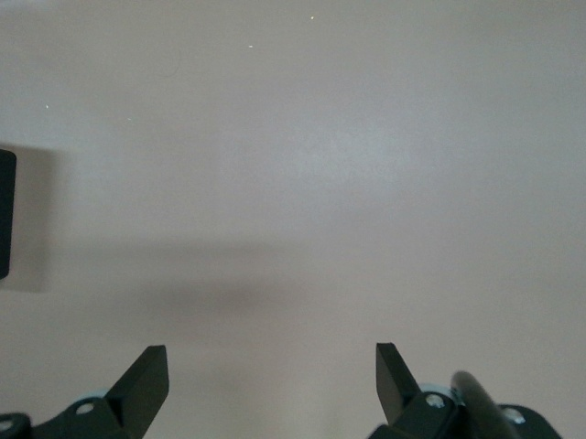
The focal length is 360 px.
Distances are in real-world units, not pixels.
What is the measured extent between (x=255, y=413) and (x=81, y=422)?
0.63 metres

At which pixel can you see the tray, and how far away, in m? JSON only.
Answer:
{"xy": [5, 215], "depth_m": 0.589}

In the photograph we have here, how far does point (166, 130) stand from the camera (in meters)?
0.60

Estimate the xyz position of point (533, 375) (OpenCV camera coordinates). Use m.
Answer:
(0.437, 0.284, 0.644)

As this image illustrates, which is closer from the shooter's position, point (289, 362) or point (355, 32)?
point (355, 32)

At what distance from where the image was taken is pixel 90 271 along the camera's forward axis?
62.1 centimetres

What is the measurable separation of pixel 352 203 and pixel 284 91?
223 mm

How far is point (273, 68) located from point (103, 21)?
29.4 cm

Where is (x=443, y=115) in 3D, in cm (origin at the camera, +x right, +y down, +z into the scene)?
(25.4, -18.0, 60.3)

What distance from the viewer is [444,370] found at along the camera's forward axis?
64.2 centimetres

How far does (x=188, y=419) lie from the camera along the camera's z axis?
2.123 feet

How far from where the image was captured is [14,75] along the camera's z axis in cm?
59.2

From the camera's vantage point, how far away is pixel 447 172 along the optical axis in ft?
2.01

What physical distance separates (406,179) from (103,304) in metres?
0.58

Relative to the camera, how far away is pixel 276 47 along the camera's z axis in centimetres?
59.1

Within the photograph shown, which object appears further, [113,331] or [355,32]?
[113,331]

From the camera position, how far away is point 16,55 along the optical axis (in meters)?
0.59
